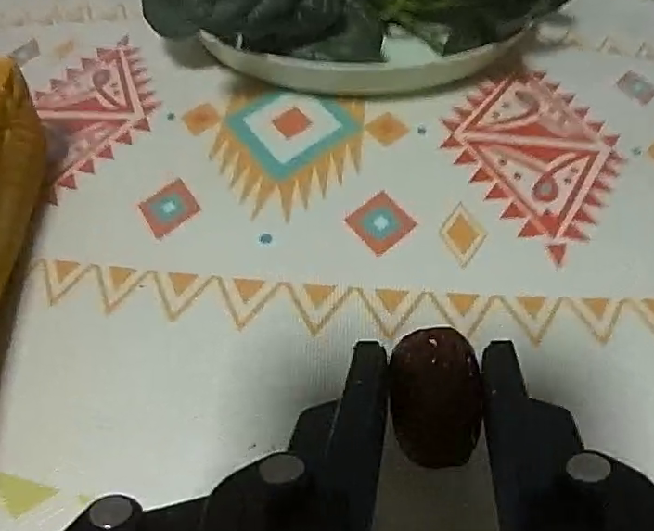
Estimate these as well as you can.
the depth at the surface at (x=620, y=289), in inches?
approx. 6.5 inches
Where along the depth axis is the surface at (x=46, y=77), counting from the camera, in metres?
approx. 0.235 metres
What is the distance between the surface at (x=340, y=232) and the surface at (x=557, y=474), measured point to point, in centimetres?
approx. 11.6 centimetres
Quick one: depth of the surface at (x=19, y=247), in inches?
approx. 6.8 inches
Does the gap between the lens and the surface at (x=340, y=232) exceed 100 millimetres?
yes
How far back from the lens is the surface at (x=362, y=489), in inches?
approx. 3.2 inches
